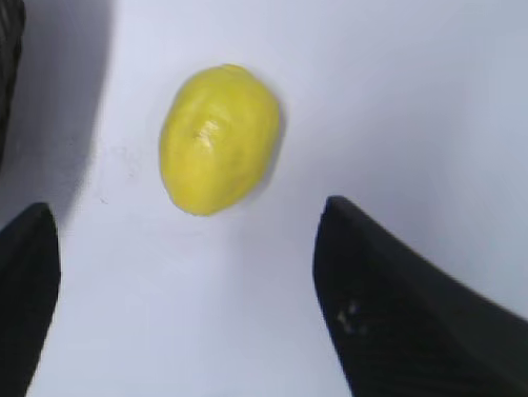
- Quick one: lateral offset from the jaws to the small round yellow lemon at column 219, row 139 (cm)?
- right: 2 cm
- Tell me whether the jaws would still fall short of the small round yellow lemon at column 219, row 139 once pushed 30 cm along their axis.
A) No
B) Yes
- A
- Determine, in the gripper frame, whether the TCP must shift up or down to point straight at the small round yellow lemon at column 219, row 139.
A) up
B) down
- B
